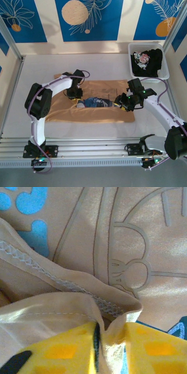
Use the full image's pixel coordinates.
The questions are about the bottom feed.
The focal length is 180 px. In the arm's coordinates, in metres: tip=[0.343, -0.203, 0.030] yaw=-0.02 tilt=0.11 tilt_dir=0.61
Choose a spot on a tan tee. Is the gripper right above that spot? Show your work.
Tan tee: pixel (77, 287)
Spot straight below the gripper: (111, 331)
Gap right in the image ≈ -0.016 m
Gap up in the image ≈ 0.024 m
Image right, in the arm's axes = (cos(yaw), sin(yaw)) = (cos(-0.02), sin(-0.02)) = (1.000, -0.020)
Image up, in the arm's axes = (-sin(yaw), cos(yaw)) = (0.020, 1.000)
Move = gap right × image right + gap up × image up = -0.016 × (1.000, -0.020) + 0.024 × (0.020, 1.000) = (-0.016, 0.024) m
Target = tip + move = (0.343, -0.203) + (-0.016, 0.024) = (0.327, -0.179) m
Distance to move = √((-0.016)² + 0.024²) = 0.029 m
Lined up (within 0.02 m)? 0.029 ≥ 0.02, so no
